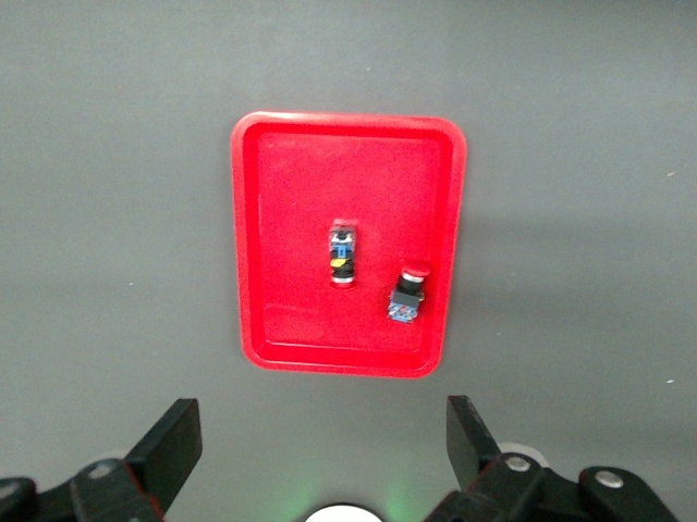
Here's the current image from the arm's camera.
Prompt: Depth estimate for the tray at (295,218), please.
Response: ~53.1 centimetres

Prompt: Estimate depth: the surface at (257,200).
Response: ~52.4 centimetres

Prompt: which is nearer, the surface at (133,464) or the surface at (456,401)
Response: The surface at (133,464)

